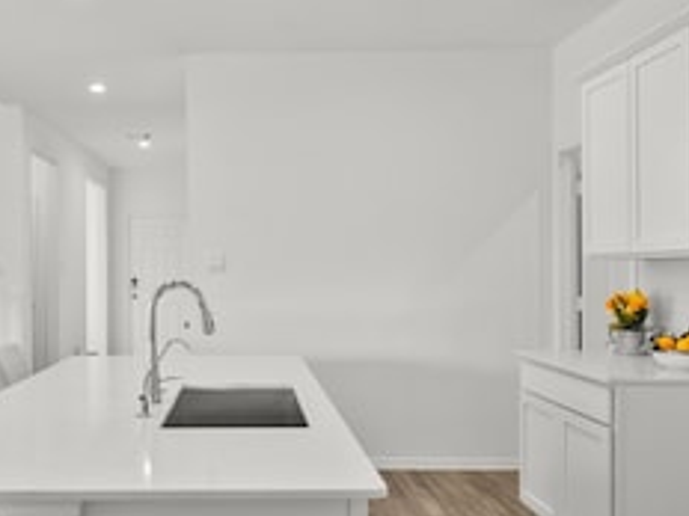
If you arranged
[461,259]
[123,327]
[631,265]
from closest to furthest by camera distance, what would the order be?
[631,265] < [461,259] < [123,327]

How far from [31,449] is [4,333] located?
17.7ft

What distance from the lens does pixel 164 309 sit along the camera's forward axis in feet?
25.5

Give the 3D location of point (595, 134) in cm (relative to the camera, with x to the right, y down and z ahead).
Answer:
(115, -58, 402)

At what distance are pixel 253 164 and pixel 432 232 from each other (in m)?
1.20

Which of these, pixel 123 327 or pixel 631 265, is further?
pixel 123 327

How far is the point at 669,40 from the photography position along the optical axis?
3.37 metres

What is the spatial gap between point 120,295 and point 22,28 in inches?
222

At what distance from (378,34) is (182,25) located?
114 centimetres

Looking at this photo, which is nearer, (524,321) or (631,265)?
(631,265)

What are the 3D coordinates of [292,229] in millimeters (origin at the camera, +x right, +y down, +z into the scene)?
(-356, -176, 5052)

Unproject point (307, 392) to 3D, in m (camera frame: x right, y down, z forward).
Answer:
(-0.14, 0.45, 2.69)

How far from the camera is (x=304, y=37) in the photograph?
4.74 m

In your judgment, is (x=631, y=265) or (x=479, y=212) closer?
(x=631, y=265)

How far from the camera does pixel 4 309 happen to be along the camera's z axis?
668cm

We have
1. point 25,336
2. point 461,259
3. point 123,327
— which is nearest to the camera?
point 461,259

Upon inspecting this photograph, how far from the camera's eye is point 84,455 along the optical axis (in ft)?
5.74

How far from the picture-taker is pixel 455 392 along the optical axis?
5.17m

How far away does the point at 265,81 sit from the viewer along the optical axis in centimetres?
503

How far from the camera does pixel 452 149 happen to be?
520 centimetres

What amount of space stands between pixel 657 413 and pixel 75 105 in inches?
203

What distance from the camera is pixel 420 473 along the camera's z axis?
16.6 ft

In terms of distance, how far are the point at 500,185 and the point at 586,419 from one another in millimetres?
2181
